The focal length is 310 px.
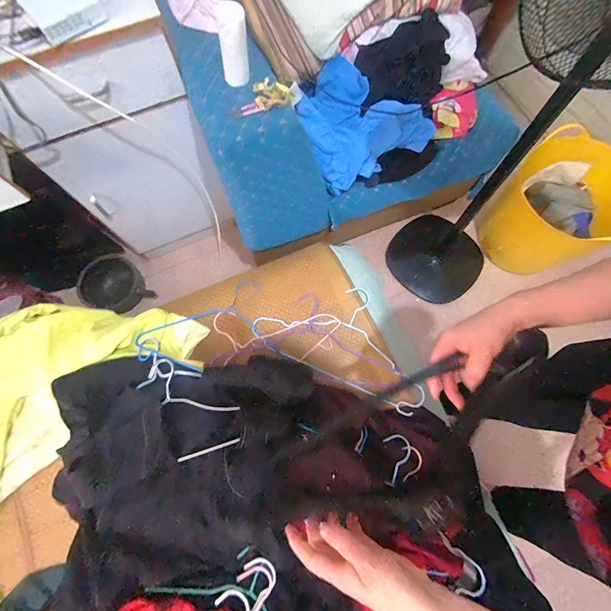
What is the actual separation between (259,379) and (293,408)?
0.099 metres

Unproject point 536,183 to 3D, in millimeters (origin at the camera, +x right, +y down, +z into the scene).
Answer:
(784, -414, 1042)

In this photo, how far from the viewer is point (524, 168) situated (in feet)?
3.776

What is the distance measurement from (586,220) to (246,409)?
1.227 m

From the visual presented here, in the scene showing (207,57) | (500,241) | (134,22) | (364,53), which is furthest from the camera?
(500,241)

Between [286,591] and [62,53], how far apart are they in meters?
1.128

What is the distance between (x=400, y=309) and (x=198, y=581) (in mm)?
1076

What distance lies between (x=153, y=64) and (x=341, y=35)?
0.571 meters

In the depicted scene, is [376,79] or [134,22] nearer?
[134,22]

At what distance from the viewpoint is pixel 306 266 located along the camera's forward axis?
32.80 inches

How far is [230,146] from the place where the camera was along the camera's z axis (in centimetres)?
67.3

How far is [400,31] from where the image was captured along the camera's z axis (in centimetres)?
92.5

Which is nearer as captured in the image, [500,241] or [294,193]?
[294,193]

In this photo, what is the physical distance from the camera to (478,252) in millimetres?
1379

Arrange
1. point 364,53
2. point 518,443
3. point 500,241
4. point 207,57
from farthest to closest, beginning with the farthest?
point 500,241, point 518,443, point 364,53, point 207,57

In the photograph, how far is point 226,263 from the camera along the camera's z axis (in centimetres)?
141.1

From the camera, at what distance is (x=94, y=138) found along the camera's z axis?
783mm

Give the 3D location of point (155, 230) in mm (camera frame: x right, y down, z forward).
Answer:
(-602, -299, 1230)

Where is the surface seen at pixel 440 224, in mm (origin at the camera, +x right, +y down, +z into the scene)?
(604, -364, 1373)

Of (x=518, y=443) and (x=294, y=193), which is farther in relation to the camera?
(x=518, y=443)

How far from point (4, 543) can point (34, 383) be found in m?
0.332

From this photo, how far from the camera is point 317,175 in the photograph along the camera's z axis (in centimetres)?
88.3

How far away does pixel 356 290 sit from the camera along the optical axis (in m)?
0.791
